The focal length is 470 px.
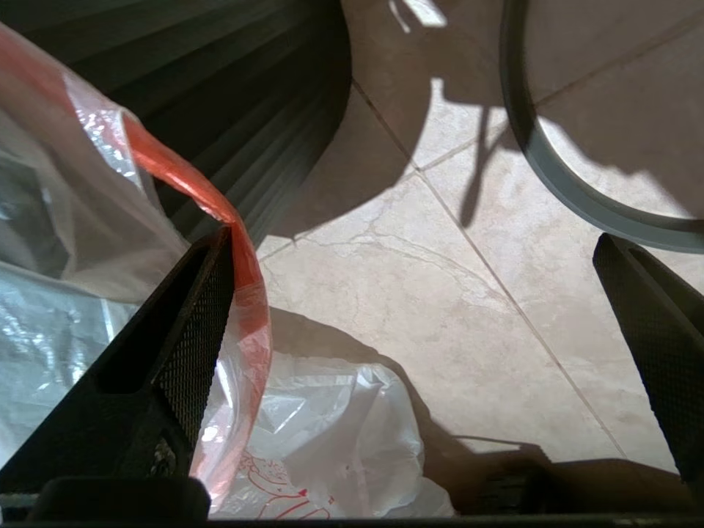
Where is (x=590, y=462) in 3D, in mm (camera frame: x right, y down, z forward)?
(253, 210, 482)

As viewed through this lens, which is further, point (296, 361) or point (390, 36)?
point (296, 361)

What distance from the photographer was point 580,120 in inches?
11.32

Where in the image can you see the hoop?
(549, 177)

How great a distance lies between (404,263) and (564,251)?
0.132 m

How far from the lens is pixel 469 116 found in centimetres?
31.9

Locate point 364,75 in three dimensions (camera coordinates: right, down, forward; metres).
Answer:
(0.009, -0.133, 0.332)

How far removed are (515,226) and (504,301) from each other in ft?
0.241

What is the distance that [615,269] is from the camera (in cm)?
10.4

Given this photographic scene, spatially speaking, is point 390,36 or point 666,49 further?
point 390,36

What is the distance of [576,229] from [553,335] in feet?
0.351

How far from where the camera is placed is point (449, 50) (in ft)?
0.987

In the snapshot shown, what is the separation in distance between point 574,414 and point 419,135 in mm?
311

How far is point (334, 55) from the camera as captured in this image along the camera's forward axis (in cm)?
30.7

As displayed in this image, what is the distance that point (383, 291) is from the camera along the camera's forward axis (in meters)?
0.439

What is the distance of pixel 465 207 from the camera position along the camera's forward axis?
358mm

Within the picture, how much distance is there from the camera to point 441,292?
414 millimetres

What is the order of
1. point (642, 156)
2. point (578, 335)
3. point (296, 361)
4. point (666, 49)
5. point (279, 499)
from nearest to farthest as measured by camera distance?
point (666, 49) < point (642, 156) < point (578, 335) < point (296, 361) < point (279, 499)
